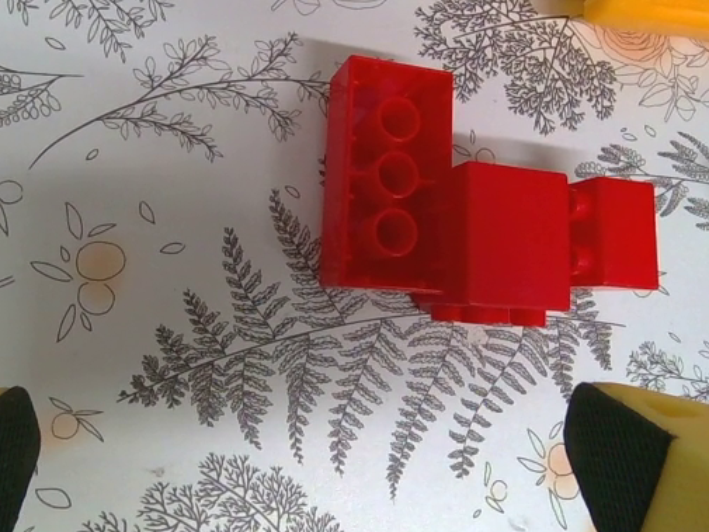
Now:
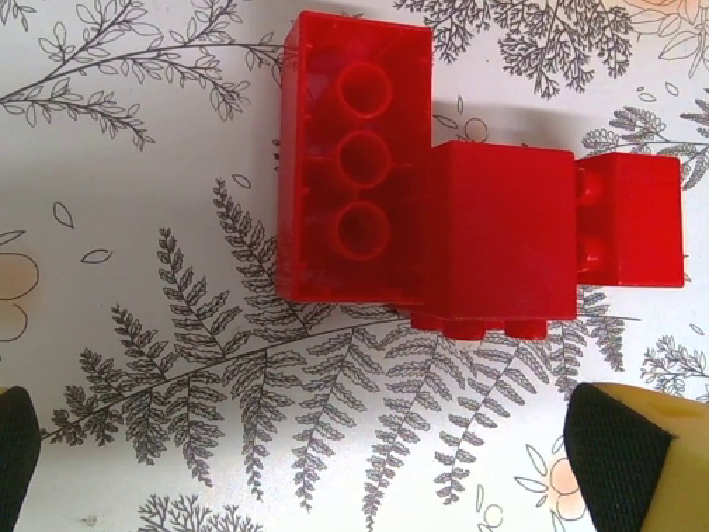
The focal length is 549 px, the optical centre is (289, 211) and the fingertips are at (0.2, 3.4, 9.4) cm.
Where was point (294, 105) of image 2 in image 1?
[341, 130]
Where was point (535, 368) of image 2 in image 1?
[535, 363]
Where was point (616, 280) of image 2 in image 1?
[602, 281]
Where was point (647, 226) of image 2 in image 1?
[628, 238]
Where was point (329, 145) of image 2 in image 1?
[369, 162]
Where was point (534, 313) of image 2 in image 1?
[534, 303]
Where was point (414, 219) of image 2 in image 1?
[437, 225]
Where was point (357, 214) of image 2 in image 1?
[391, 218]
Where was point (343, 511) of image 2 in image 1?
[370, 478]
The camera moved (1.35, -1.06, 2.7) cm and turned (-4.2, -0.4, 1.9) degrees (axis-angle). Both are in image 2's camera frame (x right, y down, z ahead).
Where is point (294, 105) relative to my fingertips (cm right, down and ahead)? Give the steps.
In image 1: (341, 130)
Lens distortion: small
Corrected for the turn = (341, 130) rotated by (4.2, 0.4, -1.9) degrees = (342, 87)
Disparity in x = 342 - 294 = 48 px
Pixels from centre = 342 - 289 = 53 px
Depth = (focal length * move right - pixels from centre * move ahead) / disparity = (549 * 1.35 - 53 * 2.7) / 48 = (741.15 - 143.1) / 48 = 598.05 / 48 = 12.5 cm
Right of the camera = (x - centre x) * depth / focal length = (294 - 289) * 12.5 / 549 = 0.1 cm
Down from the camera = (y - centre y) * depth / focal length = (105 - 211) * 12.5 / 549 = -2.4 cm
From the fingertips = (right, down, depth) - fingertips = (0.1, -2.4, 12.5) - (0.2, 3.4, 9.4) = (-0.1, -5.8, 3.1) cm
Between the fingers? no
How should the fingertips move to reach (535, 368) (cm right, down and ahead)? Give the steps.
In image 1: (535, 363)
Lens distortion: small
Corrected for the turn = (535, 363) rotated by (4.2, 0.4, -1.9) degrees = (540, 313)
Disparity in y = 313 - 368 = -55 px
Pixels from centre = 313 - 211 = 102 px
Depth = (focal length * move down - pixels from centre * move ahead) / disparity = (549 * (-1.06) - 102 * 2.7) / (-55) = (-581.94 - 275.4) / (-55) = -857.34 / (-55) = 15.6 cm
Right of the camera = (x - centre x) * depth / focal length = (535 - 289) * 15.6 / 549 = 7.0 cm
Down from the camera = (y - centre y) * depth / focal length = (368 - 211) * 15.6 / 549 = 4.5 cm
From the fingertips = (right, down, depth) - fingertips = (7.0, 4.5, 15.6) - (0.2, 3.4, 9.4) = (6.8, 1.1, 6.2) cm
Between the fingers? no
